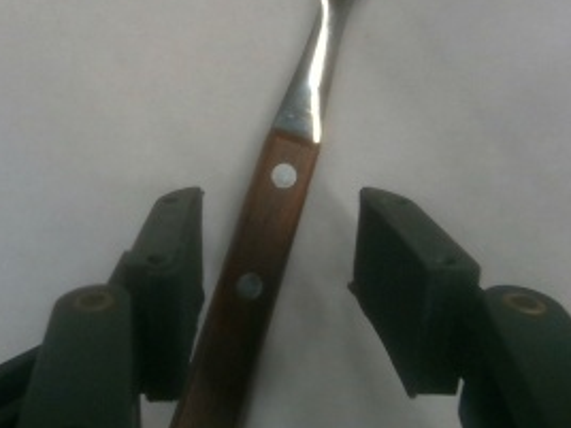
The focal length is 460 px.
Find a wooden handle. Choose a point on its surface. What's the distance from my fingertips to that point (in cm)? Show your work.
Where the fingertips would meet: at (274, 227), depth ≈ 11.2 cm
Wooden handle: at (209, 412), depth ≈ 10.1 cm
Ahead = object depth − fingertip depth = 10.1 − 11.2 = -1.1 cm
Right of the fingertips ≈ -1.5 cm
Down from the fingertips ≈ 4.0 cm
Straight-line distance = √(ahead² + right² + down²) = √((-1.1)² + (-1.5)² + 4.0²) = 4.4 cm
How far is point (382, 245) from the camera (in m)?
0.085
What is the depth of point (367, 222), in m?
0.091
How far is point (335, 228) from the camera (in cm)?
11.7
